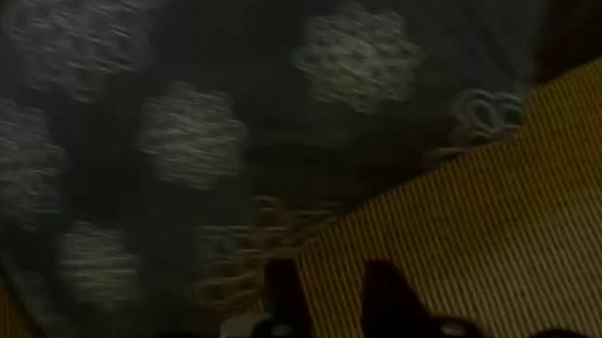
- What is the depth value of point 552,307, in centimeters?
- 48.8 centimeters
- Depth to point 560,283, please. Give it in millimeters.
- 496 millimeters
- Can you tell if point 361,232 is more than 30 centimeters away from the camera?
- Yes
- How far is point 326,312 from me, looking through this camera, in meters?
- 0.487 meters
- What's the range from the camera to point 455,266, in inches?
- 19.8 inches
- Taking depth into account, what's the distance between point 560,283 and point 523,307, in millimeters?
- 34 millimeters
